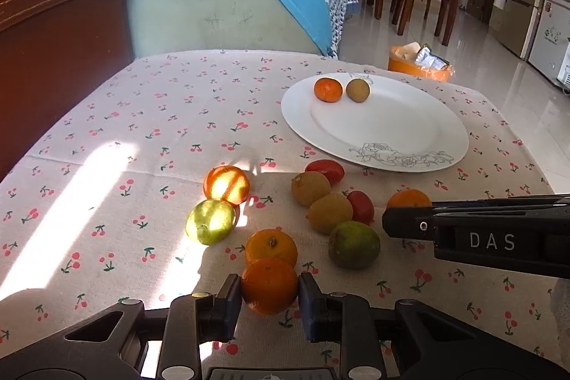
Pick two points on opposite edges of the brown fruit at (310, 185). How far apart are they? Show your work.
Actual size ≈ 2.7 cm
Edges: (293, 197), (324, 176)
Size in the image = √((324 - 293)² + (197 - 176)²) = 37 px
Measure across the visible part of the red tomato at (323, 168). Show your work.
Actual size ≈ 2.7 cm
Edges: (312, 162), (342, 178)
Size in the image = √((342 - 312)² + (178 - 162)²) = 34 px
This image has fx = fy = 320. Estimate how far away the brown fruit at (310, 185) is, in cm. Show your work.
Distance = focal length · actual size / size in the image = 320 · 2.7 / 37 = 23.4 cm
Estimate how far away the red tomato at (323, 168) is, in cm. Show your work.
Distance = focal length · actual size / size in the image = 320 · 2.7 / 34 = 25.4 cm
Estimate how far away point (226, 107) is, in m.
0.340
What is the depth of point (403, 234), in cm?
17.8
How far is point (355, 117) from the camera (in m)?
0.327
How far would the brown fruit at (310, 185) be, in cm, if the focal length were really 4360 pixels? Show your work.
Distance = focal length · actual size / size in the image = 4360 · 2.7 / 37 = 318.2 cm
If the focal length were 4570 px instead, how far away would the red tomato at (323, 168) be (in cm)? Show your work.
Distance = focal length · actual size / size in the image = 4570 · 2.7 / 34 = 362.9 cm
